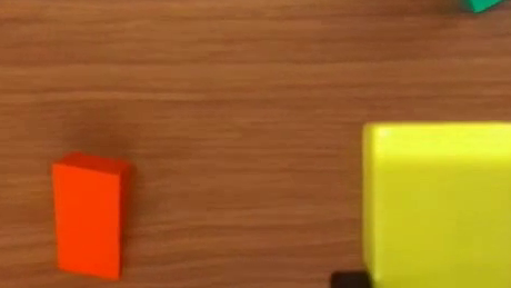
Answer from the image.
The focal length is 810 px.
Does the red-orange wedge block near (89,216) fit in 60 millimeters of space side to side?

yes

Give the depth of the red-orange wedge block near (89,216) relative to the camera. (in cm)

36.8 centimeters

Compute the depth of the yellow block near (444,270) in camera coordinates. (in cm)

16.1 centimeters

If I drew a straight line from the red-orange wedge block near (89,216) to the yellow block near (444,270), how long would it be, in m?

0.243 meters

